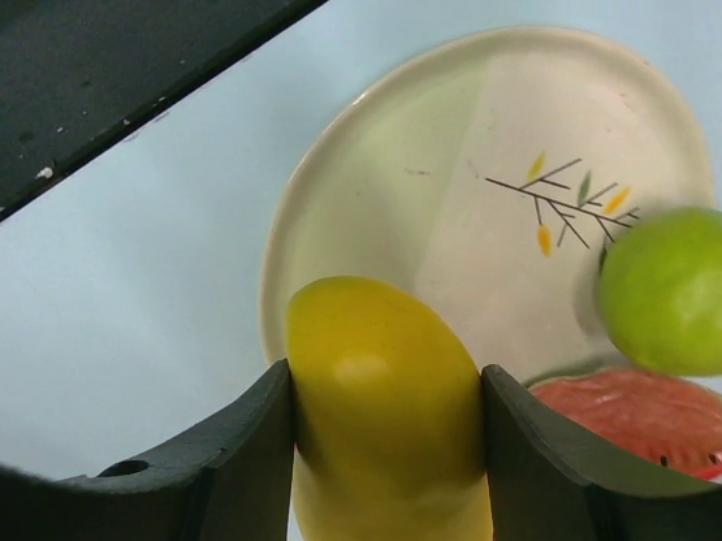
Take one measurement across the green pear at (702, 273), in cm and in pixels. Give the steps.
Actual size ≈ 6.5 cm
Edge pixels: (700, 375), (704, 209)
Apparent size = √((704 - 700)² + (375 - 209)²) = 166 px
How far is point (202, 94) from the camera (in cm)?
17.2
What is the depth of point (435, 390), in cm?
12.3
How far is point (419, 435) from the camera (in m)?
0.122
